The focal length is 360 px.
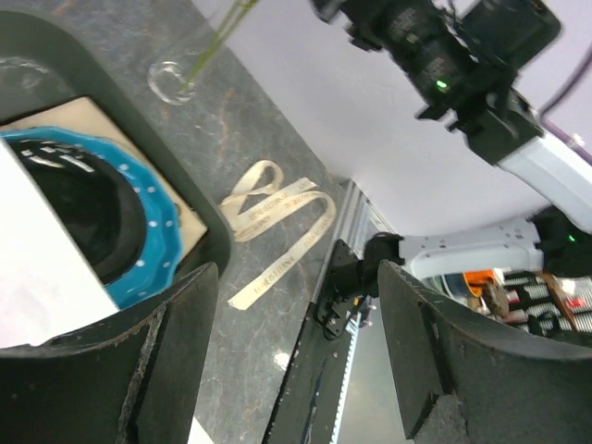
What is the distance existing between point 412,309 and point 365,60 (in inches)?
27.61

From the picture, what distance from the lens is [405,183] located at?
863 millimetres

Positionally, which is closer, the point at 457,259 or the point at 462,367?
the point at 462,367

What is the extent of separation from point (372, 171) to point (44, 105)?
0.65 m

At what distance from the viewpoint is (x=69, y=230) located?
12.87 inches

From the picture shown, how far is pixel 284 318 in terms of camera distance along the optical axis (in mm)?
557

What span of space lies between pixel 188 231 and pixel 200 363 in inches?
13.11

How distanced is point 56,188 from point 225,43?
499mm

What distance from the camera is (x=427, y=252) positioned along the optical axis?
0.56 metres

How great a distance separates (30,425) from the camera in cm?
5.1

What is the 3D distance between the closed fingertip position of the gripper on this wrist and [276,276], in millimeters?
433

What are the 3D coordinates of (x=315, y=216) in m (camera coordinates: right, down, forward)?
(0.029, -0.013, 0.722)

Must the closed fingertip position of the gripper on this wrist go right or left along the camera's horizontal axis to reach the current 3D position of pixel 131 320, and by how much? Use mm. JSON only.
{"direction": "left", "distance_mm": 39}

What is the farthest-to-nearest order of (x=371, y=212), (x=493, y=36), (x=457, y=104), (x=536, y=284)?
1. (x=536, y=284)
2. (x=371, y=212)
3. (x=457, y=104)
4. (x=493, y=36)

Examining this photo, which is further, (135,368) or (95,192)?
(95,192)

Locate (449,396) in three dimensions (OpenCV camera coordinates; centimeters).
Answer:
(3.3, 3.8, 7.9)

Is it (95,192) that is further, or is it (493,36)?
(95,192)

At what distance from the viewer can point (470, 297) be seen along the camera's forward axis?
102.0 cm

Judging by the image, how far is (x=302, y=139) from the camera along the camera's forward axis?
793 millimetres

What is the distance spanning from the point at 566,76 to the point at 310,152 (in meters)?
0.48

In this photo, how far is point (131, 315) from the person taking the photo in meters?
0.09

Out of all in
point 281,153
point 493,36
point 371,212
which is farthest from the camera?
point 371,212

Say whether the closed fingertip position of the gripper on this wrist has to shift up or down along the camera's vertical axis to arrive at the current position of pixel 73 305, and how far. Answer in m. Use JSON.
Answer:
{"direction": "down", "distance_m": 0.045}

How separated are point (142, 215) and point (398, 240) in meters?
0.40

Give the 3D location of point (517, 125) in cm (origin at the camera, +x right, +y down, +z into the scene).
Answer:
(20.9, -9.5, 34.6)

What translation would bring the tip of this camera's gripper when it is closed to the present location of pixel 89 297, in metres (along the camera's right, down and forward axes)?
(-0.166, 0.040, 0.134)

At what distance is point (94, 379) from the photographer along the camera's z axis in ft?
0.20
